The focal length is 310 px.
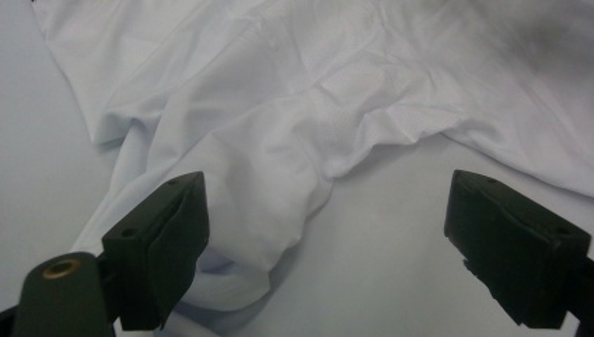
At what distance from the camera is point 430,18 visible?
259mm

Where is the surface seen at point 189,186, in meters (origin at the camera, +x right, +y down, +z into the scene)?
(-0.031, 0.005, 0.087)

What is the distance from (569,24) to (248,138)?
0.306 meters

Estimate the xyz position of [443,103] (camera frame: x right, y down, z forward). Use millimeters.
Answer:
(100, -45, 208)

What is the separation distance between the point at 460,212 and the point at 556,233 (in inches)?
1.02

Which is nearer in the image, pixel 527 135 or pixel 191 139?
pixel 191 139

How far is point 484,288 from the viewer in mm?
162

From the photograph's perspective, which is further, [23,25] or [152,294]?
[23,25]

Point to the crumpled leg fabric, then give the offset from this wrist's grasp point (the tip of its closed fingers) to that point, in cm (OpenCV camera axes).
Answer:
[280,183], offset (-1.9, 0.1, 5.7)

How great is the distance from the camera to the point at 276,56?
0.215 meters

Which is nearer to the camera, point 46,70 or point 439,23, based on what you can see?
point 46,70

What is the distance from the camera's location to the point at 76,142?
180mm

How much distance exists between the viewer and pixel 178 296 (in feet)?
0.249

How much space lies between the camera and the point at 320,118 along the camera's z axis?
0.194m

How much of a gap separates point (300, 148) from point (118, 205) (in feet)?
0.331

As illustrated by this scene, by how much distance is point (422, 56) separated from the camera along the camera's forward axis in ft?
0.780

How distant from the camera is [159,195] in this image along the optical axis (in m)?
0.081

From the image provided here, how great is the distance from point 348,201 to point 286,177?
0.127 feet
